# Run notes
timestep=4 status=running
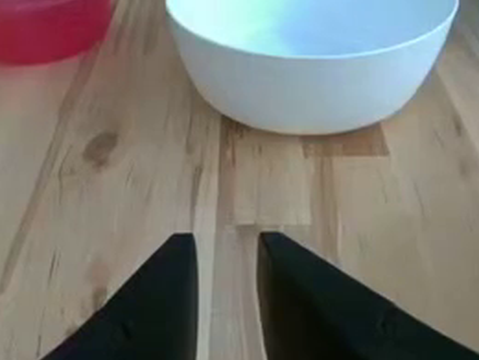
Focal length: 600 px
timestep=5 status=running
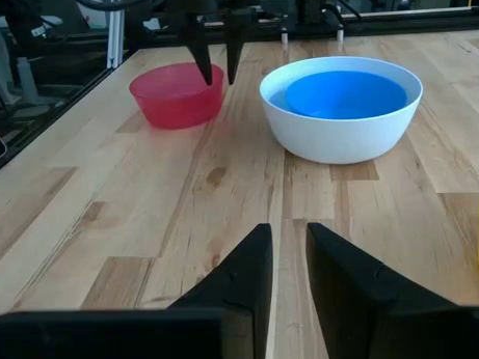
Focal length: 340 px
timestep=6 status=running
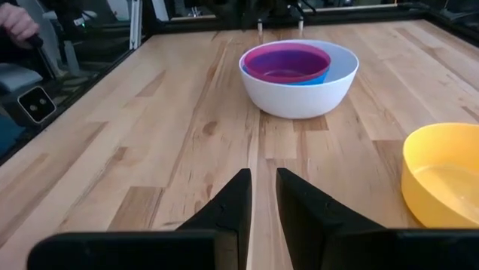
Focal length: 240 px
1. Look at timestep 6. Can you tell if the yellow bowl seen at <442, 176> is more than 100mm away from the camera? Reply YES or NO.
YES
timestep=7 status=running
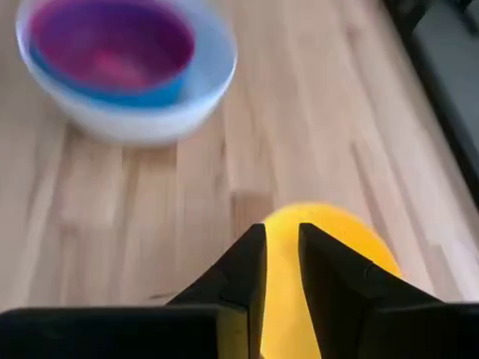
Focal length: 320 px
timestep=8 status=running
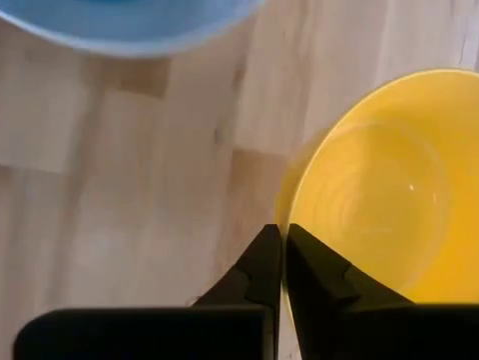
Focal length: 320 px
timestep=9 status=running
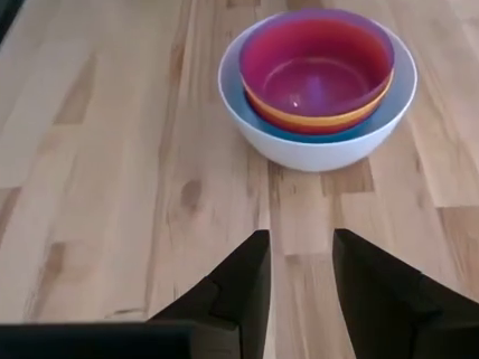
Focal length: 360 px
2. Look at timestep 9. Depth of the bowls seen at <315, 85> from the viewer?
approx. 330mm
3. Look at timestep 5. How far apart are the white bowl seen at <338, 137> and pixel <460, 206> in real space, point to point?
approx. 116mm
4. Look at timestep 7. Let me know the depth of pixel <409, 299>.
approx. 57mm
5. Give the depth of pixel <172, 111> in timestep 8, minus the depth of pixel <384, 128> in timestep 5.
-101mm
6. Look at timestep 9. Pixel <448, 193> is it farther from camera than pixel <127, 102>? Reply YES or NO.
NO
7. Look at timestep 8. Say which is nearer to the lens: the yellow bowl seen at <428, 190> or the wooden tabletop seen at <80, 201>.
the yellow bowl
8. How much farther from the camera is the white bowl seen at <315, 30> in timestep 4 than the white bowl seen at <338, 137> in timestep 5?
114mm
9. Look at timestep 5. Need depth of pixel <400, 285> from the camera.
approx. 63mm
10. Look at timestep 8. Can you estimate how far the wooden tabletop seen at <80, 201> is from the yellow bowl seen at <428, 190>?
approx. 179mm
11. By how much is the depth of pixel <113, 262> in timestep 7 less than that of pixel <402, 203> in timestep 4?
68mm
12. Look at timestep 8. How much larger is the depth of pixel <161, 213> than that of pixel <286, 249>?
approx. 102mm
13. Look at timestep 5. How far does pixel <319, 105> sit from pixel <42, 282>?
approx. 328mm
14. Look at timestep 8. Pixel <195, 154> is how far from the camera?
approx. 195mm
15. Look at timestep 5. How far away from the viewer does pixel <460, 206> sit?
approx. 268mm
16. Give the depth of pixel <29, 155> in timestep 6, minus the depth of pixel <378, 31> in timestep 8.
99mm
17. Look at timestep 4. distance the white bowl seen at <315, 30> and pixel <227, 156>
approx. 134mm
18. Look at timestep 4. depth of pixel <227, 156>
approx. 325mm
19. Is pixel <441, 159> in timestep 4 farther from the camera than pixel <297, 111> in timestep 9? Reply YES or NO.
YES
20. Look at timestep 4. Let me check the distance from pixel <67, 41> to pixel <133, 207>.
approx. 170mm
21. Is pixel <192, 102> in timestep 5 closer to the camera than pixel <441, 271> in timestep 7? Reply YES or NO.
NO
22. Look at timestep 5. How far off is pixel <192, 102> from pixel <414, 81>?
approx. 244mm
